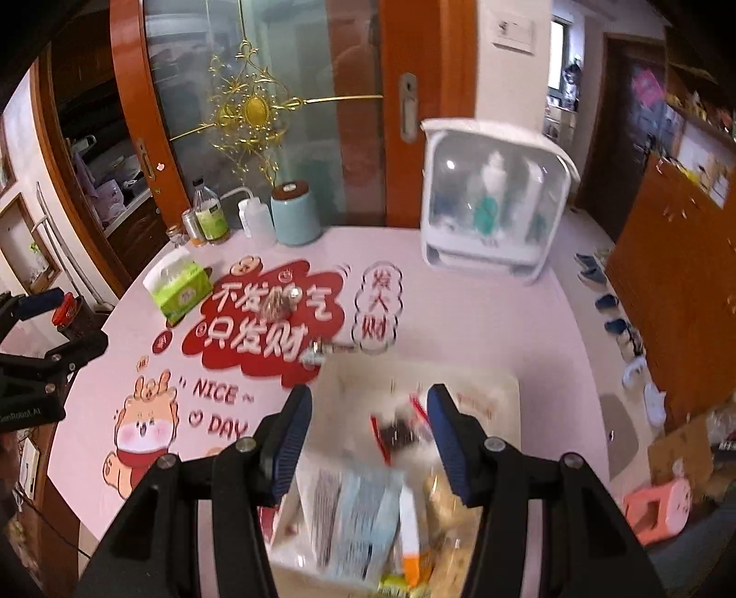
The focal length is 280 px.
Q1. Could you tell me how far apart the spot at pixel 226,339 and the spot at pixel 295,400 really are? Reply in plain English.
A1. Somewhere around 43.8 cm.

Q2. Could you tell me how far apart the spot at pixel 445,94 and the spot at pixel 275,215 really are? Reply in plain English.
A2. Somewhere around 45.8 cm.

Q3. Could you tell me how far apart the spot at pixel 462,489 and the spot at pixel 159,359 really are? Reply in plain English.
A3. Somewhere around 59.4 cm.

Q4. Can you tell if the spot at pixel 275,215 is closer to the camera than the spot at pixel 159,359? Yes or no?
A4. no

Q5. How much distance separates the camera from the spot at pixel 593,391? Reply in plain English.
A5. Depth: 36.0 cm.

